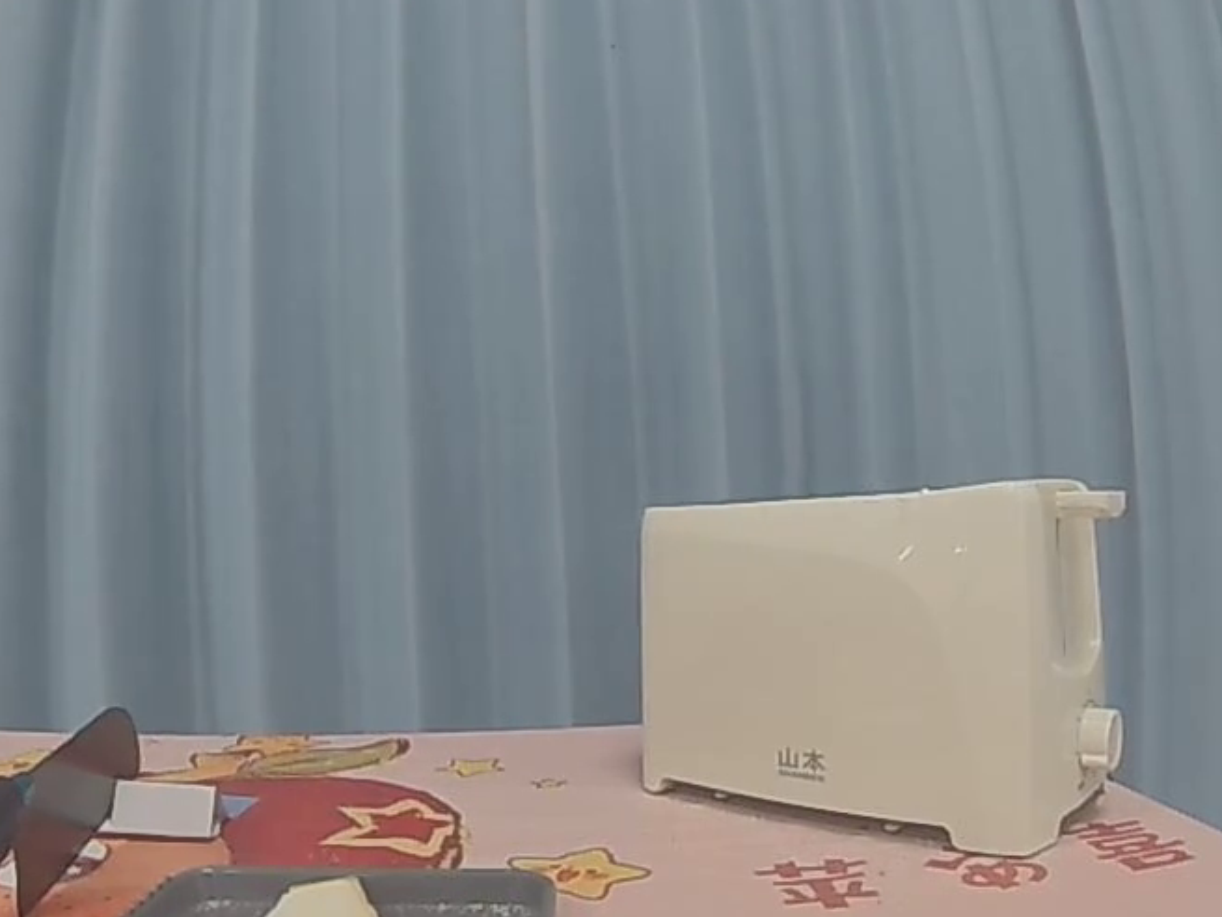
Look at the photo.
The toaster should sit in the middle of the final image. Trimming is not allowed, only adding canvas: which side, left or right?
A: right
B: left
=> A
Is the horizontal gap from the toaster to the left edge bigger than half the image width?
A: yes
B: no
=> A
